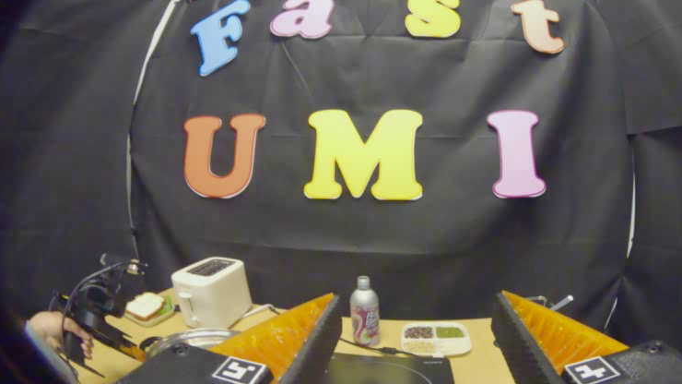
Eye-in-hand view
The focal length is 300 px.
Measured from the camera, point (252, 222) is 94.5 cm away.
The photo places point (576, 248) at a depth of 68.9 cm.
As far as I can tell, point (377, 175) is 88.3 cm from the camera.
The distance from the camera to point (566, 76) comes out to 69.4 cm.
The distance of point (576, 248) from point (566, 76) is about 65.9 cm.
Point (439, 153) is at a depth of 83.1 cm.
